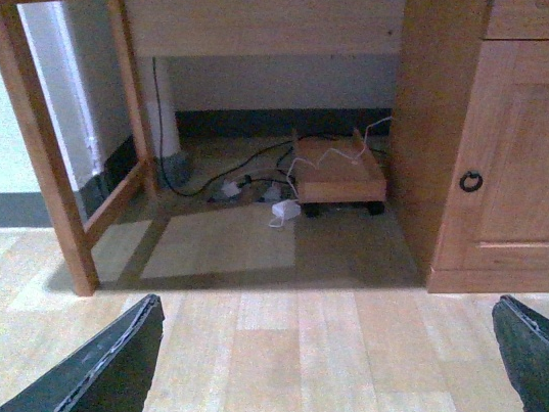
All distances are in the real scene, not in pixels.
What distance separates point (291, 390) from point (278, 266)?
34.5 cm
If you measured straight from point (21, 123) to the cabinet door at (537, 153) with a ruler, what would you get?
92.6 cm
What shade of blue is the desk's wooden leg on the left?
The leg isn't blue; it's a brown wood colour.
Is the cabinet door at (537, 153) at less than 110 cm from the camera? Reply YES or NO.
YES
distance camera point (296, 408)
66.5 cm
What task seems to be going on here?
Possibly moving around near a desk; no clear task visible
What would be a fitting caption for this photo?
Cables on the floor beneath a wooden desk
